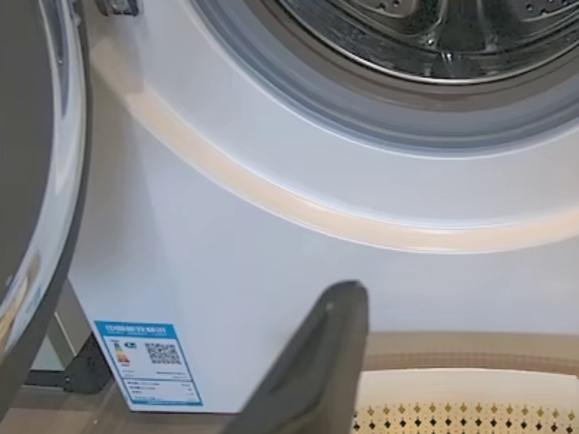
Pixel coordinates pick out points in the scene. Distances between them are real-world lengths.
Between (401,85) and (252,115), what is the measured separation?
10.3 cm

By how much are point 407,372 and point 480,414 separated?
0.07m

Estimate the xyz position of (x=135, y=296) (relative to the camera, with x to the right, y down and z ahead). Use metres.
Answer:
(-0.117, 0.064, 0.627)

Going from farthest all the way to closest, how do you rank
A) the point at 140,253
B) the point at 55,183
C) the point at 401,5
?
the point at 140,253, the point at 401,5, the point at 55,183

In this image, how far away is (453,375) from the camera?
1.807ft

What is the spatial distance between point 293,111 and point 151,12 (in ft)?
0.34

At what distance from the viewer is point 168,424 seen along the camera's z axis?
75.7 centimetres

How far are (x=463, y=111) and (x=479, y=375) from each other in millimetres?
215

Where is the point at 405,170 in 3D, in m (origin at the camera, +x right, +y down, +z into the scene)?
(0.081, -0.032, 0.502)

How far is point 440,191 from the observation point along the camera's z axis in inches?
19.95

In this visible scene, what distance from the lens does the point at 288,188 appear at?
1.753 feet

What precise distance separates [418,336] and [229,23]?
28.5 cm

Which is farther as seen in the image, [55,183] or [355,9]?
[355,9]

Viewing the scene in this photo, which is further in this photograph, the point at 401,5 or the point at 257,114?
the point at 257,114

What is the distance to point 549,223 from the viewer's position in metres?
0.49

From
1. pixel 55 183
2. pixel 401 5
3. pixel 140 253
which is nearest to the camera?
pixel 55 183

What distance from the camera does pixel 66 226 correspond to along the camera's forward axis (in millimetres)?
346

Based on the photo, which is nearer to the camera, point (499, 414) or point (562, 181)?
point (562, 181)

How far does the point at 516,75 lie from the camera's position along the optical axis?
1.462 ft

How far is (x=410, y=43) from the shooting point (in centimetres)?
45.4

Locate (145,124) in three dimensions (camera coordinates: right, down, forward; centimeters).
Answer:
(-9.0, -6.1, 51.1)

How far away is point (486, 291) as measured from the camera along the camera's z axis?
1.748 feet

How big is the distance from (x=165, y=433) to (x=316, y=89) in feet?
1.37
